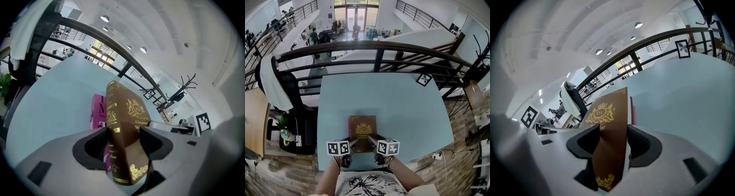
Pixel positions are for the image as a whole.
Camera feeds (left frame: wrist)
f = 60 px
- Please tell me the depth of the pink book at (x=98, y=111) as seen from the camera. Use cm. Format: JSON
- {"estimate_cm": 17.7}
- Please tell me the depth of the surface at (x=130, y=107) as seen from the camera. Use cm. Format: JSON
- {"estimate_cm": 14.2}
- Please tell me the depth of the surface at (x=71, y=95) as seen from the camera. Use cm. Format: JSON
- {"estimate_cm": 17.4}
- Please tell me the depth of the surface at (x=120, y=126) as seen from the camera. Use cm. Format: JSON
- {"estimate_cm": 10.5}
- Please tell me the depth of the surface at (x=109, y=89) as seen from the camera. Use cm. Format: JSON
- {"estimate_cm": 14.5}
- Please tell me the depth of the surface at (x=137, y=84) as seen from the camera. Use cm. Format: JSON
- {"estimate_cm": 99.0}
- In this picture, how far from the camera is the surface at (x=69, y=80)? Use cm. Format: JSON
- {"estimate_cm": 20.0}
- Is the surface at (x=165, y=85) nearer than 300 cm to the camera or not? Format: JSON
- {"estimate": false}
